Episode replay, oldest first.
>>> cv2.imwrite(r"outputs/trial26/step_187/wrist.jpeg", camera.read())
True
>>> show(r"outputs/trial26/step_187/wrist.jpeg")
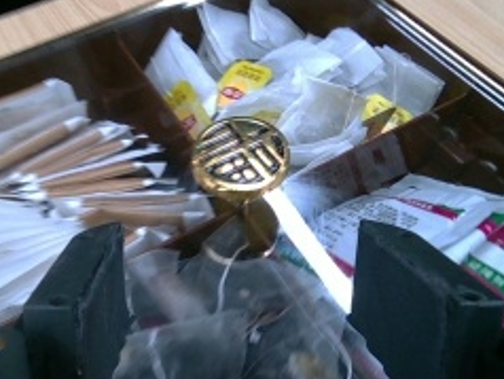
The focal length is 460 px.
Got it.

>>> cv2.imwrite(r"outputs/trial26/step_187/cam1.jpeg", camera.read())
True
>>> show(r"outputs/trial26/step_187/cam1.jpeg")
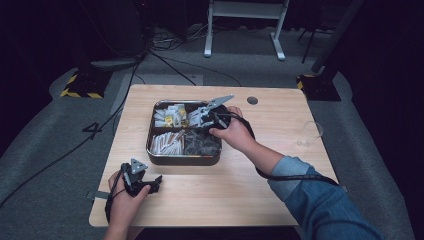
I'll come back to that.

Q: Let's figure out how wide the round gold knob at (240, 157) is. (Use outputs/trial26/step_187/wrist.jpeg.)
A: 3.2 cm.
